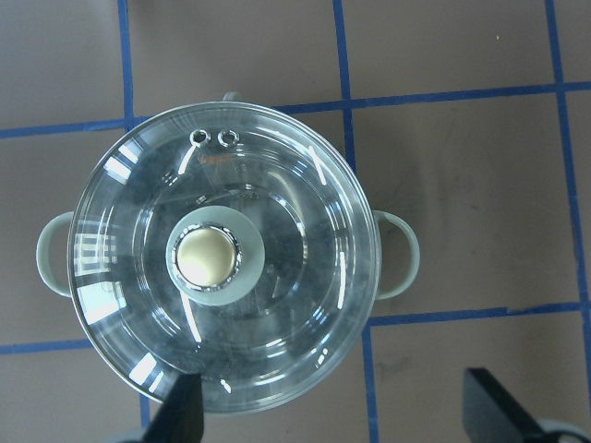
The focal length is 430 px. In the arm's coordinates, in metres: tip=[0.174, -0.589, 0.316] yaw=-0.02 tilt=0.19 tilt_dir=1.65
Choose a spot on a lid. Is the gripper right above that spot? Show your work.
Lid: at (224, 249)
Where the gripper would land: (317, 309)
Error right in the image ~ -0.061 m
Error up in the image ~ 0.052 m
Image right, in the arm's axes = (cos(yaw), sin(yaw)) = (cos(-0.02), sin(-0.02)) = (1.000, -0.020)
Image up, in the arm's axes = (-sin(yaw), cos(yaw)) = (0.020, 1.000)
Move = error right * image right + error up * image up = -0.061 * (1.000, -0.020) + 0.052 * (0.020, 1.000) = (-0.060, 0.053) m
New position = tip + move = (0.174, -0.589) + (-0.060, 0.053) = (0.114, -0.536) m
Length of the move = sqrt((-0.060)**2 + 0.053**2) = 0.080 m
Lined up (within 0.02 m)? 0.080 >= 0.02, so no
